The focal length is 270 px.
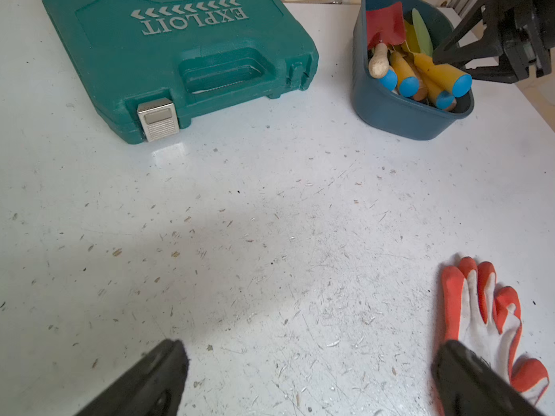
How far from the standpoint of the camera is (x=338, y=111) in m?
0.364

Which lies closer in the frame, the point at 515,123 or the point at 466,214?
the point at 466,214

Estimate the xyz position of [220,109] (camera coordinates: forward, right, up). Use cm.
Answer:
(30.5, -6.1, 10.4)

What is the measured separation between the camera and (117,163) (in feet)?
0.912

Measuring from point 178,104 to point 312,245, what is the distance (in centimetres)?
18.4

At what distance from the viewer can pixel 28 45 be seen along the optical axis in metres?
0.317

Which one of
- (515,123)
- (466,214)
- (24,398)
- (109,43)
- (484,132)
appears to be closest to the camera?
(24,398)

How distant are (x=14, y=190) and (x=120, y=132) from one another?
0.304 feet

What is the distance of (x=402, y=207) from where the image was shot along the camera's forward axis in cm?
31.6

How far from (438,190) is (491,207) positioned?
0.088 m

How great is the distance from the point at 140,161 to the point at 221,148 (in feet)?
0.259

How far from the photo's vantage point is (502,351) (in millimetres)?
246

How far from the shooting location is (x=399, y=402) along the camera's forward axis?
0.754 ft

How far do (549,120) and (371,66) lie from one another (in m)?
0.502

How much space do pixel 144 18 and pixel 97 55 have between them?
2.55 inches

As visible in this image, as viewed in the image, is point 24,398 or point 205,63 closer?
point 24,398

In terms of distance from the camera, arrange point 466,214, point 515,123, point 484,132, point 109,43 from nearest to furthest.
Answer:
point 109,43
point 466,214
point 484,132
point 515,123

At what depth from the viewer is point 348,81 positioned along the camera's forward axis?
392 mm

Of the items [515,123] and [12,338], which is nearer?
[12,338]

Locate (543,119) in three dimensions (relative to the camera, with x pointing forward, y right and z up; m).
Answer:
(0.458, 0.527, 0.164)

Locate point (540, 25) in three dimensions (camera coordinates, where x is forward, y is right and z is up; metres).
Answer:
(0.220, 0.252, 0.164)

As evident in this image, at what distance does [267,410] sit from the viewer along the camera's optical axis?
0.215 m

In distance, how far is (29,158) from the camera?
0.267 meters
